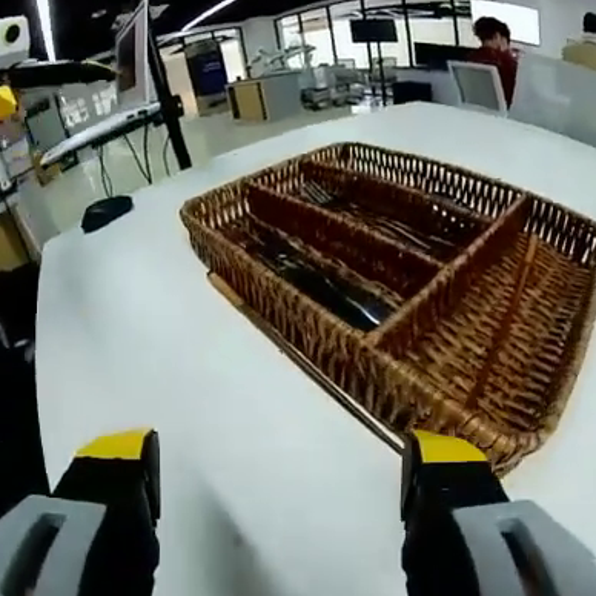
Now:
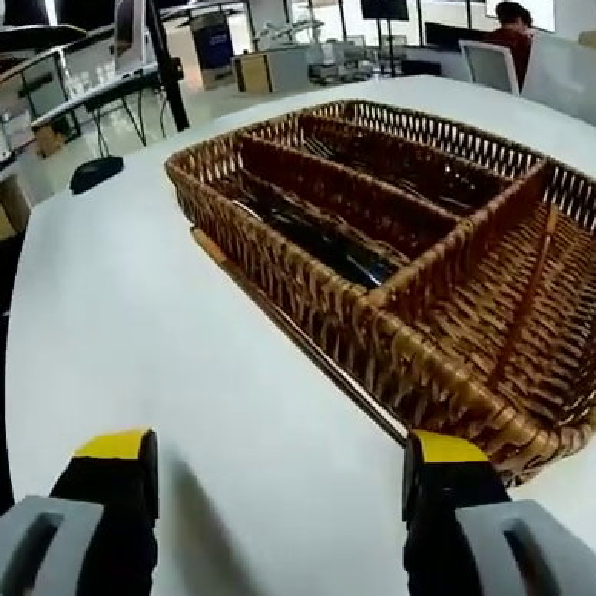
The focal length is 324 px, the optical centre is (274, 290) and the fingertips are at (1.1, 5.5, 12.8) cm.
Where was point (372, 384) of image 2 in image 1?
[372, 405]
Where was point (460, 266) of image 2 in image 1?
[443, 303]
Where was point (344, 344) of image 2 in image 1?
[348, 375]
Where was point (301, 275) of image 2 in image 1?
[311, 319]
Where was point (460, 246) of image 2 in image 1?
[442, 289]
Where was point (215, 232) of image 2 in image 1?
[231, 278]
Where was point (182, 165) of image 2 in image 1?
[194, 212]
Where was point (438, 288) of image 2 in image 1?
[425, 323]
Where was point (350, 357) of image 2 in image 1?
[353, 384]
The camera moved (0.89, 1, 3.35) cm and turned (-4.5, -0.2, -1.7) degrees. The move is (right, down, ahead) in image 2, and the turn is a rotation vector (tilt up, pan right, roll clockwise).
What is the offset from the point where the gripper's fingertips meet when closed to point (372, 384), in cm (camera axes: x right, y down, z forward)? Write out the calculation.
Match in image 1: (372, 405)
Lens distortion: too large to triangulate
Depth ≈ 13.5 cm
Right of the camera ≈ 4.3 cm
Down from the camera ≈ 4.2 cm
From the fingertips = (right, down, depth) - fingertips = (4.3, 4.2, 13.5) - (1.1, 5.5, 12.8) = (3.2, -1.3, 0.7) cm
Would the fingertips close on that exact spot? maybe
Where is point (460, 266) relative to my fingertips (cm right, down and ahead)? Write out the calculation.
Match in image 1: (443, 303)
Lens distortion: too large to triangulate
Depth ≈ 15.5 cm
Right of the camera ≈ 10.0 cm
Down from the camera ≈ -1.3 cm
From the fingertips = (right, down, depth) - fingertips = (10.0, -1.3, 15.5) - (1.1, 5.5, 12.8) = (8.9, -6.8, 2.7) cm
Would the fingertips close on that exact spot? no
